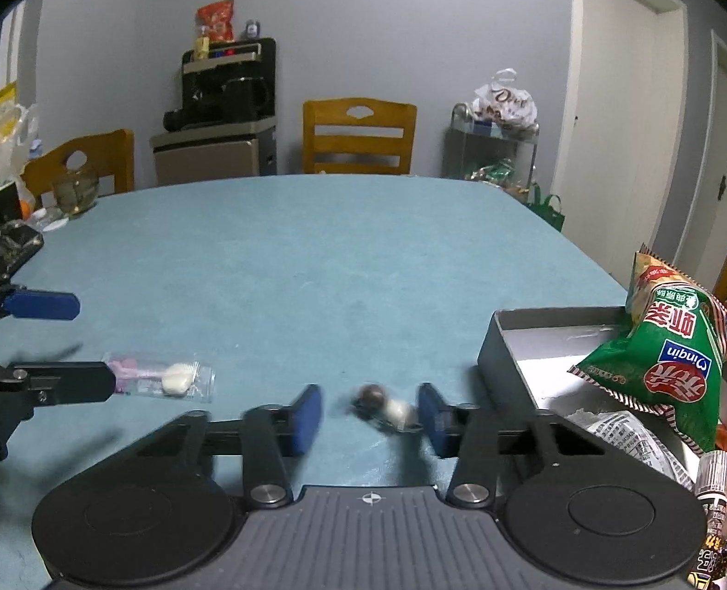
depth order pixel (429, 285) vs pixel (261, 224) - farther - Pixel (261, 224)
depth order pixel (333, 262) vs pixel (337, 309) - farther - Pixel (333, 262)
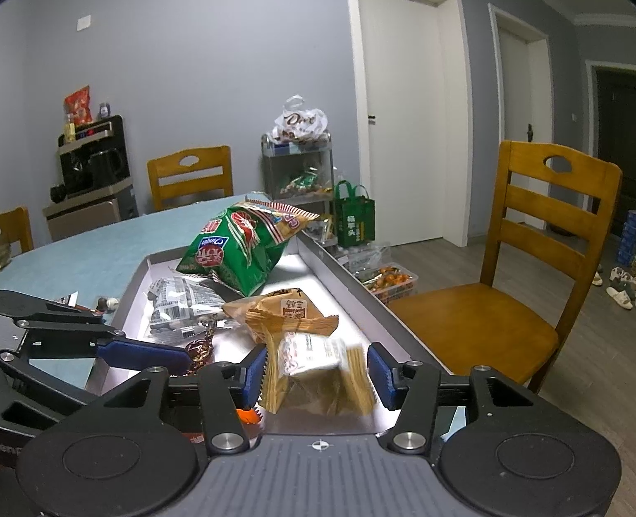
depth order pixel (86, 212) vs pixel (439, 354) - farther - Pixel (86, 212)
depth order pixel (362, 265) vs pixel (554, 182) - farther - Pixel (362, 265)
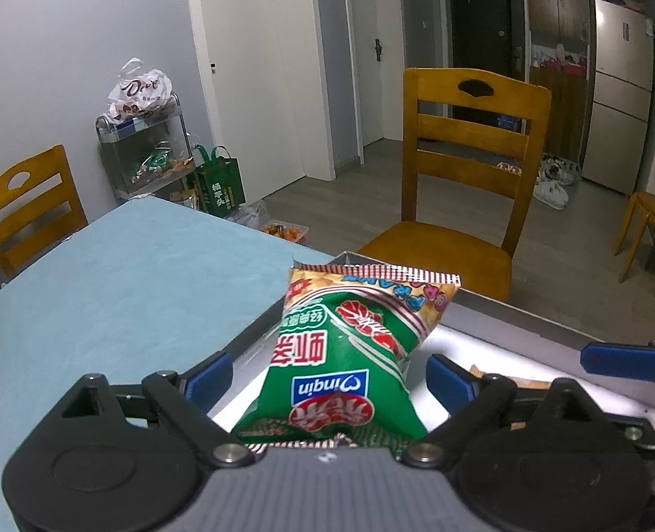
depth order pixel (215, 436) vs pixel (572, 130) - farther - Pixel (572, 130)
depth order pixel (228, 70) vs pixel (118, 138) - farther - Pixel (228, 70)
